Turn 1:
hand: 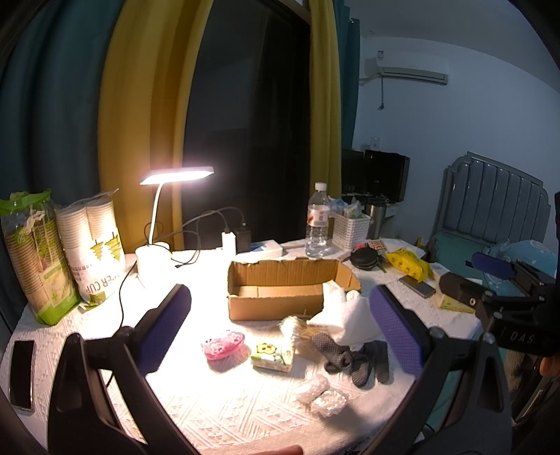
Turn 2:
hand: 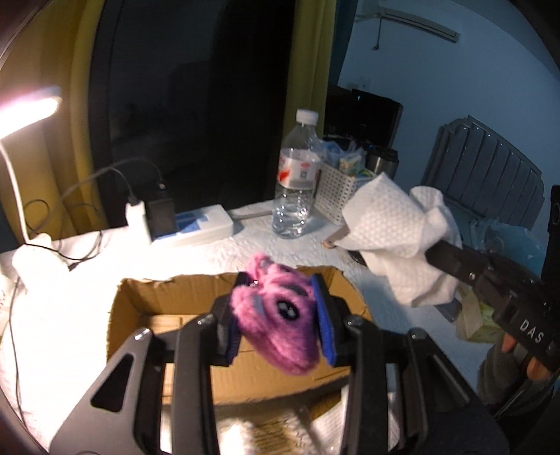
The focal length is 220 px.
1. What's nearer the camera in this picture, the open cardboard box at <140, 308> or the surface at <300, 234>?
The open cardboard box at <140, 308> is closer to the camera.
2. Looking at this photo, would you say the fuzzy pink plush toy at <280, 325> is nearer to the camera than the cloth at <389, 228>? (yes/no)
Yes
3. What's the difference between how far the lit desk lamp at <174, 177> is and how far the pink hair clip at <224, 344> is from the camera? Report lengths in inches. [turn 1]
About 2.4 in.
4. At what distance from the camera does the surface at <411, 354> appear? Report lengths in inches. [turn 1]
2.4 in or so.
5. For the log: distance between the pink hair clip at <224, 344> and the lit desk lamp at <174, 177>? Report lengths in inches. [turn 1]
Just about 11.6 in.
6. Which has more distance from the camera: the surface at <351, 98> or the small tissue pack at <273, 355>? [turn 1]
The surface at <351, 98> is deeper.
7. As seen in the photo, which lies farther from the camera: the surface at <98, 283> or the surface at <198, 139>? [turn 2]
The surface at <198, 139> is more distant.
